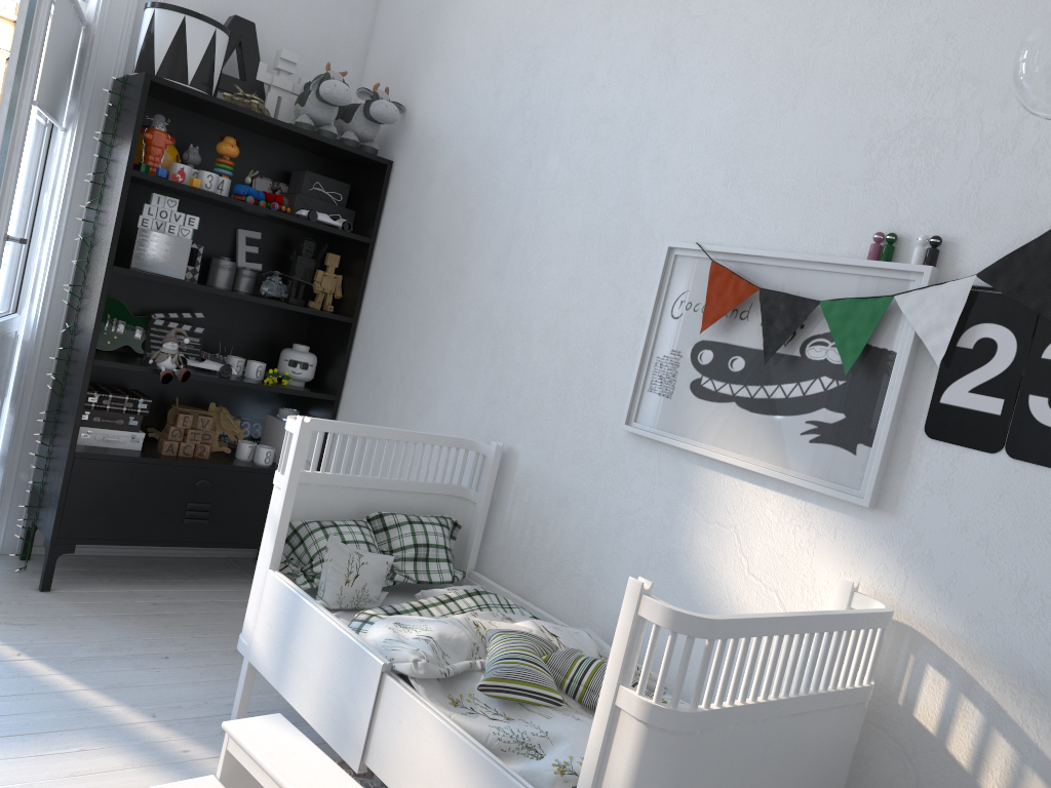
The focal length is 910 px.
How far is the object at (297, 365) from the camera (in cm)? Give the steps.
Endpoints: (297, 343), (297, 387)
True size ≈ 16.9 cm
Size in pixels = 387 - 343 = 44 px
Distance = focal length × true size / size in pixels = 910 × 16.9 / 44 = 349.5 cm
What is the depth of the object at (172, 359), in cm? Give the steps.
Endpoints: (170, 330), (169, 381)
True size ≈ 17.2 cm
Size in pixels = √((170 - 169)² + (381 - 330)²) = 51 px
Distance = focal length × true size / size in pixels = 910 × 17.2 / 51 = 306.9 cm
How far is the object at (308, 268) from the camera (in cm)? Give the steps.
Endpoints: (313, 241), (289, 303)
True size ≈ 25.5 cm
Size in pixels = √((313 - 289)² + (303 - 241)²) = 66 px
Distance = focal length × true size / size in pixels = 910 × 25.5 / 66 = 351.6 cm
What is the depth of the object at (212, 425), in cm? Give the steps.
Endpoints: (147, 429), (243, 438)
True size ≈ 35.5 cm
Size in pixels = √((243 - 147)² + (438 - 429)²) = 96 px
Distance = focal length × true size / size in pixels = 910 × 35.5 / 96 = 336.5 cm
